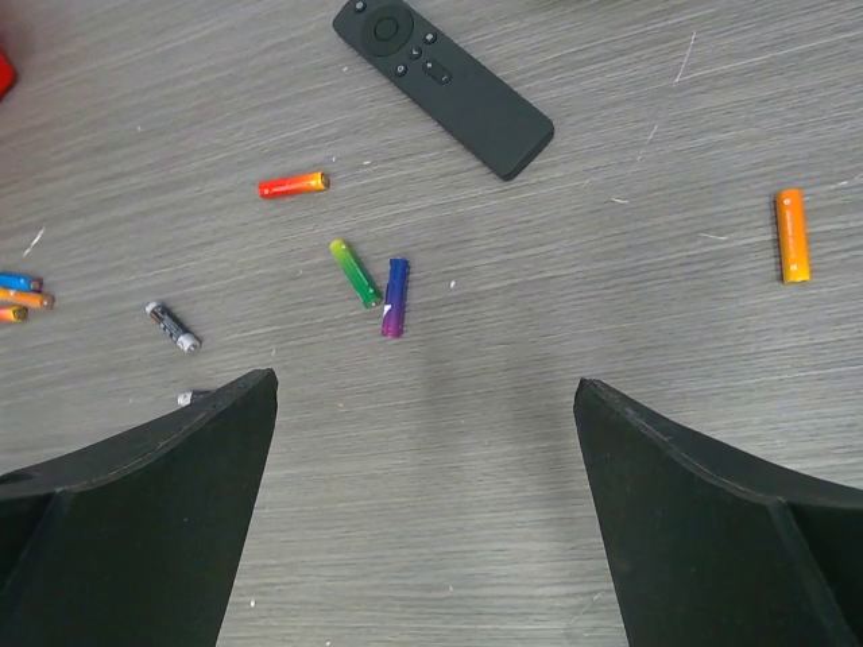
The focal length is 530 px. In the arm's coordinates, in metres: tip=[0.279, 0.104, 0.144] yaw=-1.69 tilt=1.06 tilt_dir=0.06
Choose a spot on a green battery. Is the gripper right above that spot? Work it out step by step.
Green battery: at (370, 295)
Where the gripper would land: (503, 395)
Gap right in the image ≈ -0.071 m
Gap up in the image ≈ 0.054 m
Image right, in the arm's axes = (cos(yaw), sin(yaw)) = (cos(-1.69), sin(-1.69)) = (-0.119, -0.993)
Image up, in the arm's axes = (-sin(yaw), cos(yaw)) = (0.993, -0.119)
Move = gap right · image right + gap up · image up = -0.071 · (-0.119, -0.993) + 0.054 · (0.993, -0.119) = (0.062, 0.064) m
Target = tip + move = (0.279, 0.104) + (0.062, 0.064) = (0.341, 0.168) m
Length of the move = √(0.062² + 0.064²) = 0.089 m
Lined up (within 0.02 m)? 0.089 ≥ 0.02, so no
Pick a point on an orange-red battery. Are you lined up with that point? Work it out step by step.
Orange-red battery: at (310, 182)
Where the gripper would land: (503, 395)
Gap right in the image ≈ -0.107 m
Gap up in the image ≈ 0.121 m
Image right, in the arm's axes = (cos(yaw), sin(yaw)) = (cos(-1.69), sin(-1.69)) = (-0.119, -0.993)
Image up, in the arm's axes = (-sin(yaw), cos(yaw)) = (0.993, -0.119)
Move = gap right · image right + gap up · image up = -0.107 · (-0.119, -0.993) + 0.121 · (0.993, -0.119) = (0.133, 0.092) m
Target = tip + move = (0.279, 0.104) + (0.133, 0.092) = (0.412, 0.196) m
Length of the move = √(0.133² + 0.092²) = 0.162 m
Lined up (within 0.02 m)? 0.162 ≥ 0.02, so no
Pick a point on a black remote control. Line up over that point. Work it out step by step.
Black remote control: at (478, 108)
Where the gripper would land: (503, 395)
Gap right in the image ≈ -0.009 m
Gap up in the image ≈ 0.151 m
Image right, in the arm's axes = (cos(yaw), sin(yaw)) = (cos(-1.69), sin(-1.69)) = (-0.119, -0.993)
Image up, in the arm's axes = (-sin(yaw), cos(yaw)) = (0.993, -0.119)
Move = gap right · image right + gap up · image up = -0.009 · (-0.119, -0.993) + 0.151 · (0.993, -0.119) = (0.151, -0.009) m
Target = tip + move = (0.279, 0.104) + (0.151, -0.009) = (0.430, 0.095) m
Length of the move = √(0.151² + (-0.009)²) = 0.151 m
Lined up already (within 0.02 m)? 0.151 ≥ 0.02, so no
